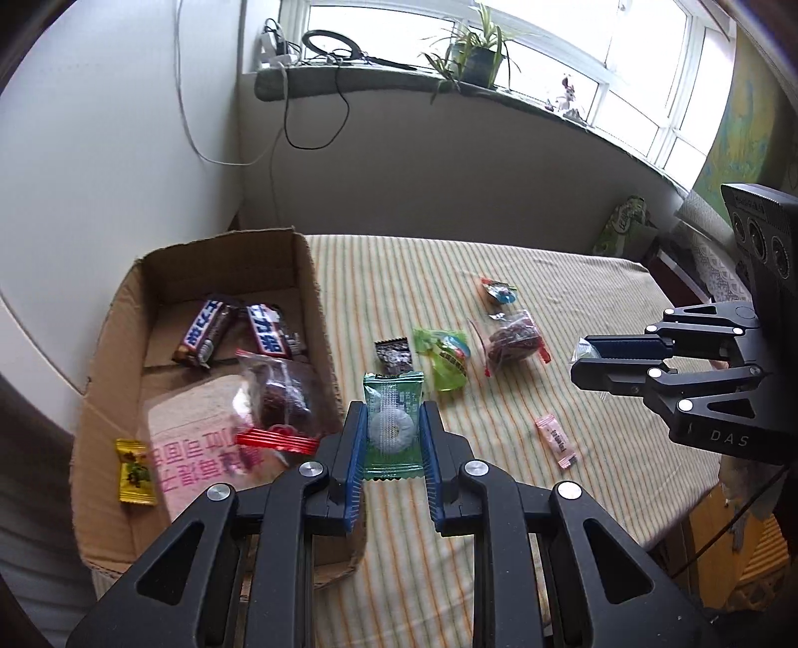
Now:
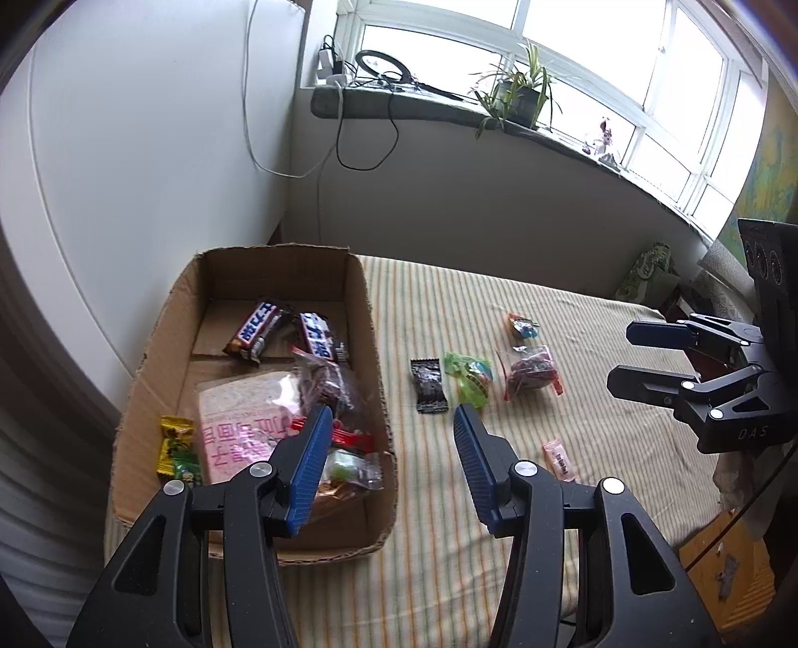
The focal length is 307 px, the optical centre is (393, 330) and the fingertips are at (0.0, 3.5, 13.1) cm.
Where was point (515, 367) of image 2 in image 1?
[494, 338]
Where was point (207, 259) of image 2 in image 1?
[148, 263]
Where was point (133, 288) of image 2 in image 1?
[77, 307]
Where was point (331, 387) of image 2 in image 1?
[276, 388]
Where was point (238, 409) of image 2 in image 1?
[186, 425]
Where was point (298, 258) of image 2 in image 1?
[240, 247]
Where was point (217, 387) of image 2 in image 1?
[164, 402]
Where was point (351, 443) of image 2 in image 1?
[308, 451]
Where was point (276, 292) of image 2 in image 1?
[224, 287]
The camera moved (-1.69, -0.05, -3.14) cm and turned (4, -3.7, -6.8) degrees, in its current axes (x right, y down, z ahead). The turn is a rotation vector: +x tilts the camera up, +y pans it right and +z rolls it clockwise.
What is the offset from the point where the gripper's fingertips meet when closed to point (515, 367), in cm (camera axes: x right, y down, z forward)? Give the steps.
Match in image 1: (494, 338)
Lens distortion: small
Corrected for the turn = (494, 338) rotated by (-4, 3.7, 6.8) degrees = (514, 373)
Parallax in y = 373 - 367 = 6 px, too small to triangulate
Estimated depth: about 27.6 cm
Right of the camera: about 11.6 cm
Down from the camera: about 3.5 cm
Offset = (right, down, depth) - fingertips = (11.6, 3.5, 27.6) - (0.0, 3.5, 13.1) = (11.6, 0.0, 14.5) cm
Between the fingers? no
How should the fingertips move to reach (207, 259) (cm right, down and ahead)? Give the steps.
Match in image 1: (148, 263)
Lens distortion: too large to triangulate
Estimated depth: about 25.9 cm
Right of the camera: about -18.5 cm
Down from the camera: about -7.1 cm
Offset = (right, down, depth) - fingertips = (-18.5, -7.1, 25.9) - (0.0, 3.5, 13.1) = (-18.5, -10.6, 12.8) cm
Between the fingers? no
